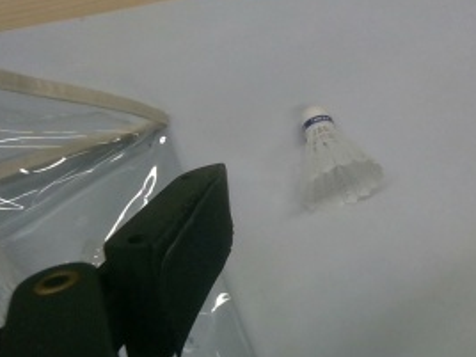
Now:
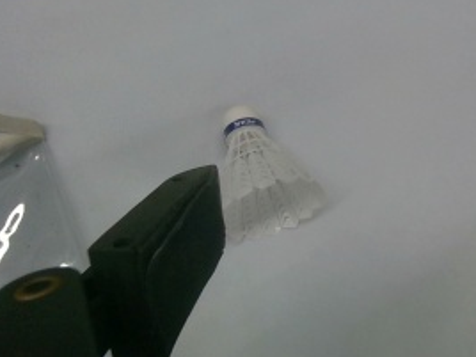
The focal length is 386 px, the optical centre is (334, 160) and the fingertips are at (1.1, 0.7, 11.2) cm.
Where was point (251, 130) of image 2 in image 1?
[324, 124]
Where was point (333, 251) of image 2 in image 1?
[384, 224]
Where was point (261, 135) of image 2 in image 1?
[331, 129]
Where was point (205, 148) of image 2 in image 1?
[285, 137]
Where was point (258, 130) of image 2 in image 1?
[329, 124]
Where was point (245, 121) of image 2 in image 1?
[320, 118]
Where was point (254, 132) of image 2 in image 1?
[326, 126]
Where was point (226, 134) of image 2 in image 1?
[305, 127]
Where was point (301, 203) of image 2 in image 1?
[360, 183]
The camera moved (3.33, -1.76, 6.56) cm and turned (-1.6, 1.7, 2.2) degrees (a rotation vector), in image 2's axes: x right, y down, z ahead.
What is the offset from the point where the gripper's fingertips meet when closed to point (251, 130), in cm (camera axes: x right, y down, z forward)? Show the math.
Match in image 1: (324, 124)
Lens distortion: small
With the camera's turn undone = (324, 124) rotated by (1.6, -1.7, -2.2) degrees = (311, 114)
Shift in x = 311 - 251 = 60 px
Pixels from centre = 311 - 334 = -23 px
Depth = (focal length · move right - pixels from centre · move ahead) / shift = (386 · 3.33 - (-23) · 6.56) / 60 = (1285.38 - (-150.88)) / 60 = 1436.26 / 60 = 23.9 cm
Right of the camera = (x - centre x) · depth / focal length = (251 - 334) · 23.9 / 386 = -5.1 cm
Down from the camera = (y - centre y) · depth / focal length = (130 - 160) · 23.9 / 386 = -1.9 cm
From the fingertips = (right, down, depth) - fingertips = (-5.1, -1.9, 23.9) - (1.1, 0.7, 11.2) = (-6.2, -2.6, 12.7) cm
Between the fingers? no
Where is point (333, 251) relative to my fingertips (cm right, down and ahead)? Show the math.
Match in image 1: (384, 224)
Lens distortion: small
With the camera's turn undone = (384, 224) rotated by (1.6, -1.7, -2.2) degrees = (374, 211)
Shift in x = 374 - 333 = 41 px
Pixels from centre = 374 - 334 = 40 px
Depth = (focal length · move right - pixels from centre · move ahead) / shift = (386 · 3.33 - 40 · 6.56) / 41 = (1285.38 - 262.4) / 41 = 1022.98 / 41 = 25.0 cm
Right of the camera = (x - centre x) · depth / focal length = (333 - 334) · 25.0 / 386 = -0.1 cm
Down from the camera = (y - centre y) · depth / focal length = (251 - 160) · 25.0 / 386 = 5.9 cm
From the fingertips = (right, down, depth) - fingertips = (-0.1, 5.9, 25.0) - (1.1, 0.7, 11.2) = (-1.2, 5.2, 13.8) cm
Between the fingers? no
